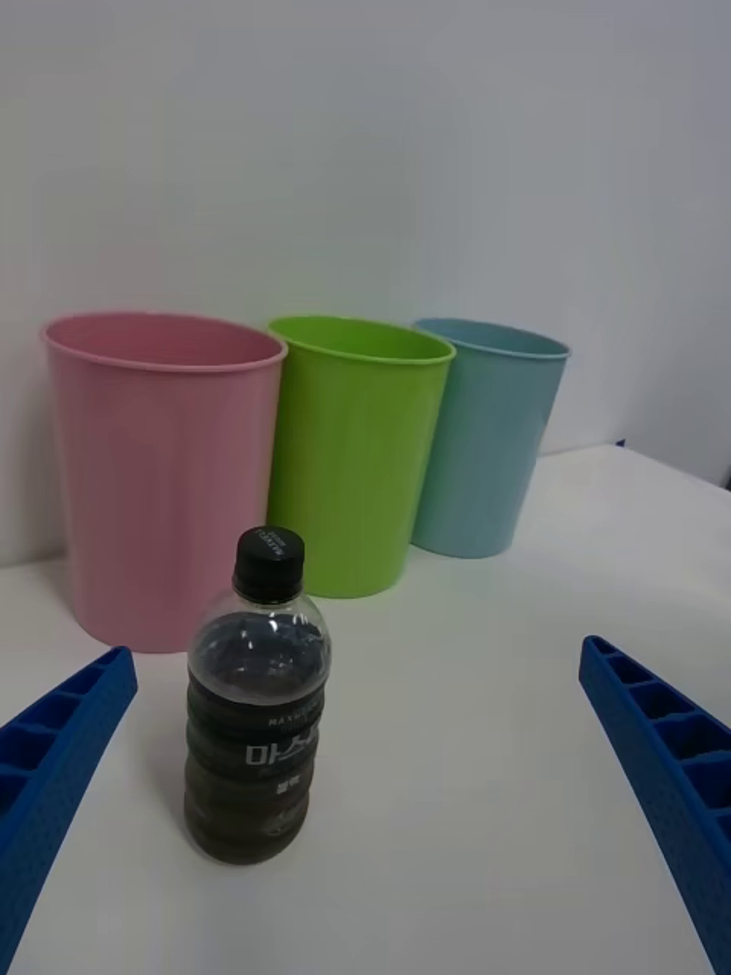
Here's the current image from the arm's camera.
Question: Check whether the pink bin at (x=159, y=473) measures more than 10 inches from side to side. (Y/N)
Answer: N.

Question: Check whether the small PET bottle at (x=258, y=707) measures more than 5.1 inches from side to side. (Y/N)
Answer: N.

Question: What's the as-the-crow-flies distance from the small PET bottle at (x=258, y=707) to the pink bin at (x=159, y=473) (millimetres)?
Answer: Approx. 183 millimetres.

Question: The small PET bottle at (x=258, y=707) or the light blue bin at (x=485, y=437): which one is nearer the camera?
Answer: The small PET bottle.

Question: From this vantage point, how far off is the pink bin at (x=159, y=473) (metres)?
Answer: Approx. 0.385 metres.

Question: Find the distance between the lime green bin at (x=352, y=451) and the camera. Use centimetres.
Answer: Approx. 48.2 centimetres.

